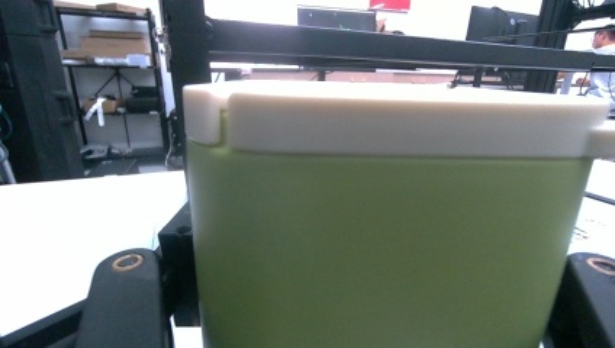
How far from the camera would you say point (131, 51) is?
2.487 metres

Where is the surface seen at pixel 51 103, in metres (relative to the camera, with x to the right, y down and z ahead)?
(-1.463, -0.406, 1.783)

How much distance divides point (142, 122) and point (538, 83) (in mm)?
2880

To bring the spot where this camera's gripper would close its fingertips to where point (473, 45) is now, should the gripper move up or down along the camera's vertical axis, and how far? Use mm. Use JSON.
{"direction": "up", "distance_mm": 88}

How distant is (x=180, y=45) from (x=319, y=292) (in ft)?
0.378

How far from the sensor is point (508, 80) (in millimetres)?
1850

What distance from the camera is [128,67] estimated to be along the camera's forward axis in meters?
2.504

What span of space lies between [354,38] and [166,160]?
2.799 metres

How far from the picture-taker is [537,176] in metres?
0.053

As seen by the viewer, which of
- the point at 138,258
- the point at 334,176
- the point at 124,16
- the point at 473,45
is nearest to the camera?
the point at 334,176

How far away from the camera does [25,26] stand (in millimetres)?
1654

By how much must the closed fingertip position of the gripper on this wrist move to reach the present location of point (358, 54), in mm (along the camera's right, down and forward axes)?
(18, -71, 53)

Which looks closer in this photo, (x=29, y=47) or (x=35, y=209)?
(x=35, y=209)

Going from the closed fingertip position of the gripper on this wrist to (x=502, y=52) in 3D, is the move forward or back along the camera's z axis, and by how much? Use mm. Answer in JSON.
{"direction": "forward", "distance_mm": 92}

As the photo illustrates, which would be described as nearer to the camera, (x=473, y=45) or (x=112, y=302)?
(x=112, y=302)

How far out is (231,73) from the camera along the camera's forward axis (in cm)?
146.3

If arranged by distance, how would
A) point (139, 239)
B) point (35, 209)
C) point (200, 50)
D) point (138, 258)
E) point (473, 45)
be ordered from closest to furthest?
1. point (138, 258)
2. point (200, 50)
3. point (473, 45)
4. point (139, 239)
5. point (35, 209)

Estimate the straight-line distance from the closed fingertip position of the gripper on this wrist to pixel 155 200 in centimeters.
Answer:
28.0

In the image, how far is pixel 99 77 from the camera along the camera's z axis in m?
2.644

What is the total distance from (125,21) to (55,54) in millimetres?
916

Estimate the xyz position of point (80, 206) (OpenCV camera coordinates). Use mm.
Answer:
(-231, 32, 318)

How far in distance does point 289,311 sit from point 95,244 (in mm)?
250

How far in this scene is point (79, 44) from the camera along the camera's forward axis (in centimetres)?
251.9

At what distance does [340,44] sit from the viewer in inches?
6.32

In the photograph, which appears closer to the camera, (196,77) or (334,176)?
(334,176)

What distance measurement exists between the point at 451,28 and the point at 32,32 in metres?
3.447

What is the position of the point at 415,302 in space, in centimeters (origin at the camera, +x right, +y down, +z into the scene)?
(2.1, 2.5, 6.0)
